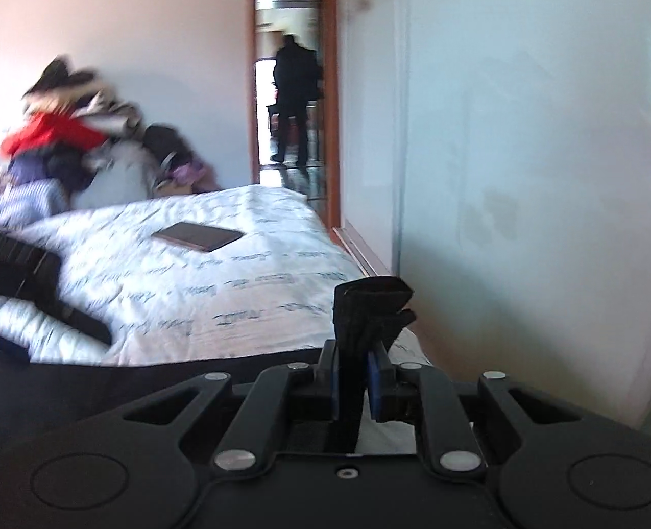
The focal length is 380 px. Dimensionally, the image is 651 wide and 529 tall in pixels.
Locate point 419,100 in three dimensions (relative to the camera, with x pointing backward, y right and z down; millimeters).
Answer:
(-752, 200, -358)

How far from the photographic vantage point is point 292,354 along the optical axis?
0.256 meters

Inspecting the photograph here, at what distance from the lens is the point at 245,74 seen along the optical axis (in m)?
2.334

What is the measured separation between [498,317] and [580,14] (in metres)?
0.464

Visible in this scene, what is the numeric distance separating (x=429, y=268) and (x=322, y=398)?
0.747 m

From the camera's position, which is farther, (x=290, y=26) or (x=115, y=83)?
(x=290, y=26)

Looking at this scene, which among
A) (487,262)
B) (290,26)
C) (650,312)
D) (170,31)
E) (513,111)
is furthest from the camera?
(290,26)

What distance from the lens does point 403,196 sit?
911 millimetres

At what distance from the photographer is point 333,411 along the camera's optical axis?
0.292 feet

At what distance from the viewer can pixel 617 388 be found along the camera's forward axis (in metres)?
0.310

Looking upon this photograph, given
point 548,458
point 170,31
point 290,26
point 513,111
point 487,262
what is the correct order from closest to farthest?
1. point 548,458
2. point 513,111
3. point 487,262
4. point 170,31
5. point 290,26

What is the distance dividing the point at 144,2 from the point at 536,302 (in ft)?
9.266

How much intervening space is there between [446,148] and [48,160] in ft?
6.638

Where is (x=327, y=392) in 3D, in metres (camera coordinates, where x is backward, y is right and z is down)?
(-0.090, 0.000, 0.032)

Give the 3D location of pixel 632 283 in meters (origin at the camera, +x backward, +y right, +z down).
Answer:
(-0.295, 0.313, 0.020)

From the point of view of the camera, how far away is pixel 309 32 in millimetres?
3624

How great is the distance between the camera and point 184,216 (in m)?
0.627

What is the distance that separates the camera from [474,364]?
2.099ft

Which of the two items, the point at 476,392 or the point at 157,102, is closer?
the point at 476,392

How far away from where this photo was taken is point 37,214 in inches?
39.51

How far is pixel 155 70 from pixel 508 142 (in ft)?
8.127

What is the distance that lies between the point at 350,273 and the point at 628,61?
1.277 ft

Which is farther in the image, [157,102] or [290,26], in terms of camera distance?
[290,26]
